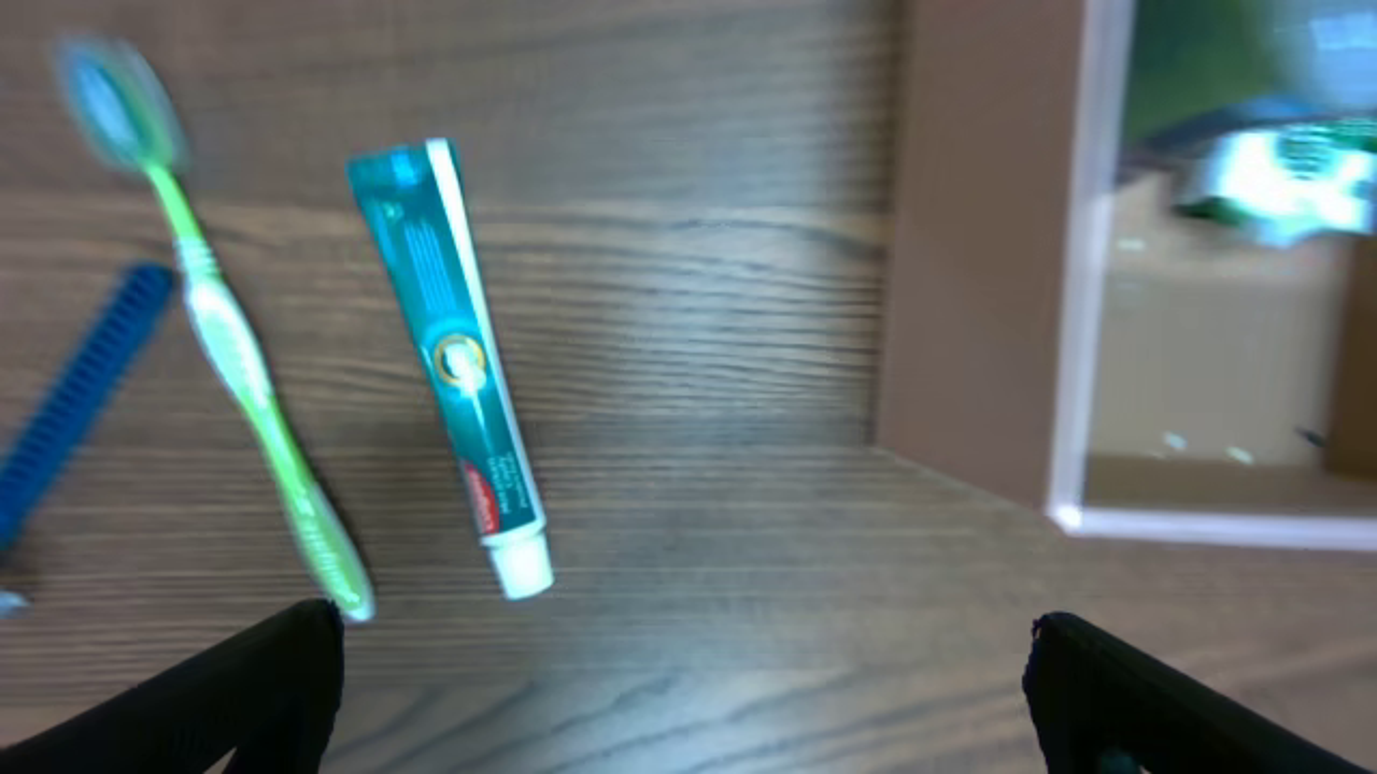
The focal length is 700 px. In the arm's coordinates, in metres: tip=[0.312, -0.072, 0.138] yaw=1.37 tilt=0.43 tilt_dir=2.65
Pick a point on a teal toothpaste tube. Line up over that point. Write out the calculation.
Teal toothpaste tube: pixel (459, 353)
Where the gripper would land: (631, 468)
Offset right in the image ≈ -0.053 m
Offset up in the image ≈ 0.038 m
Image right, in the arm's axes = (cos(yaw), sin(yaw)) = (cos(1.37), sin(1.37)) = (0.199, 0.980)
Image up, in the arm's axes = (-sin(yaw), cos(yaw)) = (-0.980, 0.199)
Move = offset right · image right + offset up · image up = -0.053 · (0.199, 0.980) + 0.038 · (-0.980, 0.199) = (-0.048, -0.044) m
New position = tip + move = (0.312, -0.072) + (-0.048, -0.044) = (0.264, -0.116) m
Length of the move = √((-0.048)² + (-0.044)²) = 0.065 m
Lined up before the move (within 0.02 m)? 0.065 ≥ 0.02, so no
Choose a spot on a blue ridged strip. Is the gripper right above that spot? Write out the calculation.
Blue ridged strip: pixel (84, 398)
Where the gripper would land: (631, 468)
Offset right in the image ≈ -0.165 m
Offset up in the image ≈ 0.024 m
Image right, in the arm's axes = (cos(yaw), sin(yaw)) = (cos(1.37), sin(1.37)) = (0.199, 0.980)
Image up, in the arm's axes = (-sin(yaw), cos(yaw)) = (-0.980, 0.199)
Move = offset right · image right + offset up · image up = -0.165 · (0.199, 0.980) + 0.024 · (-0.980, 0.199) = (-0.056, -0.157) m
New position = tip + move = (0.312, -0.072) + (-0.056, -0.157) = (0.256, -0.229) m
Length of the move = √((-0.056)² + (-0.157)²) = 0.167 m
Lined up (within 0.02 m)? 0.167 ≥ 0.02, so no
